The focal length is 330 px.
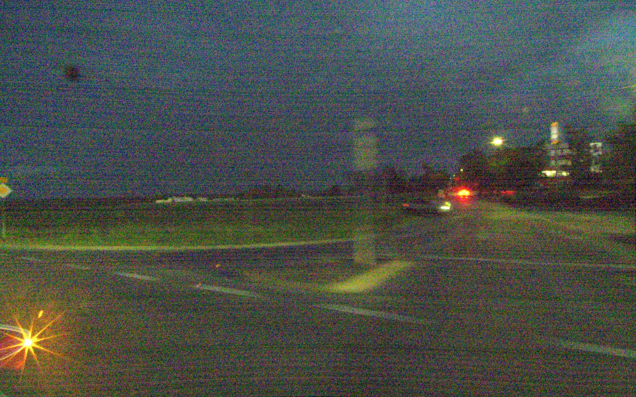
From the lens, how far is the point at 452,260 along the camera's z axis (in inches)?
371

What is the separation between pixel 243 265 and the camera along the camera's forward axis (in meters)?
9.04

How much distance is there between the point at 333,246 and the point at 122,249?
8.47 meters

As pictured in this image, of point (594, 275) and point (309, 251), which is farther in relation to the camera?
point (309, 251)

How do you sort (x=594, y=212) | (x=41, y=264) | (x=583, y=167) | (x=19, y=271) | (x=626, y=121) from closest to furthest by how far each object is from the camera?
1. (x=19, y=271)
2. (x=41, y=264)
3. (x=594, y=212)
4. (x=626, y=121)
5. (x=583, y=167)

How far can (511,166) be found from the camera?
152 ft

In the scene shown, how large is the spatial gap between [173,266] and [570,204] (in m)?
42.6

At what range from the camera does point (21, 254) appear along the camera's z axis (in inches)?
461

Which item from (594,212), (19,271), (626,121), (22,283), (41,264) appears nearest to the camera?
(22,283)

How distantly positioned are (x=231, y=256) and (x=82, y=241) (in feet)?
26.8

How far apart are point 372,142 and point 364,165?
0.70 meters

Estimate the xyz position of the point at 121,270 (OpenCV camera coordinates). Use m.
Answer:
(-5.06, 1.64, 8.38)

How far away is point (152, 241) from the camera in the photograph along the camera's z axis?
14210mm

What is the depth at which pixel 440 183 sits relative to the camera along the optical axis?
73260 mm

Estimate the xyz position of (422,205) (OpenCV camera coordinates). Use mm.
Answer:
(10380, 74, 32384)

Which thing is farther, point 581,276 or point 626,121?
point 626,121

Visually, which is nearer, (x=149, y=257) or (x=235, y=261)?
(x=235, y=261)

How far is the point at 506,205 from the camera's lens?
43529 millimetres

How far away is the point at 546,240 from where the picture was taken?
13519 millimetres

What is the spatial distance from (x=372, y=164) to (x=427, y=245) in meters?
6.16

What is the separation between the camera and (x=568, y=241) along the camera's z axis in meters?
12.9

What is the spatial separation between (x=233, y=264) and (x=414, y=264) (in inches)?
196

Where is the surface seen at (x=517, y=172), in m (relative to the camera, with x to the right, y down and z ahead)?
(25.99, -4.05, 42.45)
